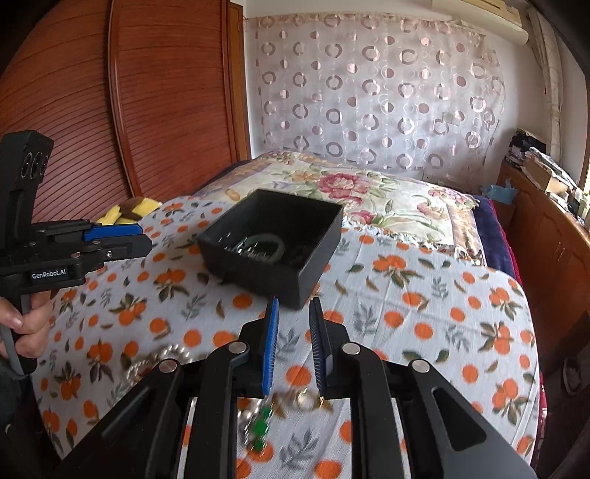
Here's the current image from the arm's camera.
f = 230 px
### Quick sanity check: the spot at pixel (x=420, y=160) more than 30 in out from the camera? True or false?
True.

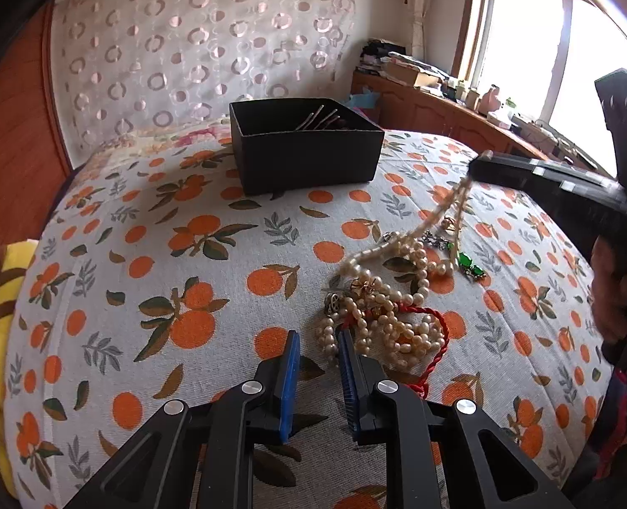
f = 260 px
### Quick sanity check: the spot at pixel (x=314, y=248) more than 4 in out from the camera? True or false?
True.

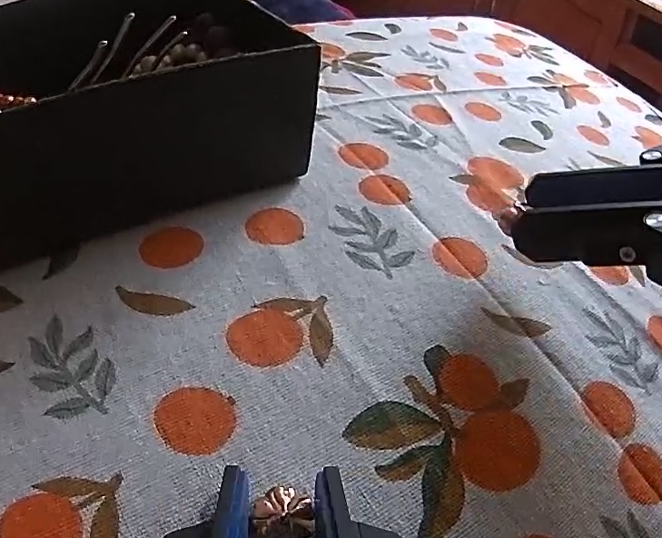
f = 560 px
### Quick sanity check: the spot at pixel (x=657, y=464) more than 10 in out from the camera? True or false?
False.

